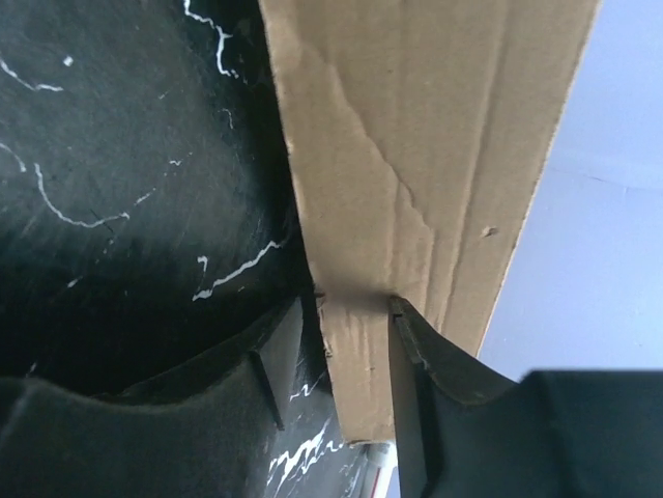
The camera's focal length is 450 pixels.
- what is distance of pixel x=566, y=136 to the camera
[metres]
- around 0.620 m
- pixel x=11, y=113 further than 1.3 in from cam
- yes
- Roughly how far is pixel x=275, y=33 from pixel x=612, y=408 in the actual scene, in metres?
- around 0.072 m
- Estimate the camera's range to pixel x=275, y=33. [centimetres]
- around 7.6 cm
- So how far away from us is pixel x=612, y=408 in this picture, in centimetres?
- around 3.0 cm
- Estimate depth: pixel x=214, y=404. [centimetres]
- around 6.9 cm
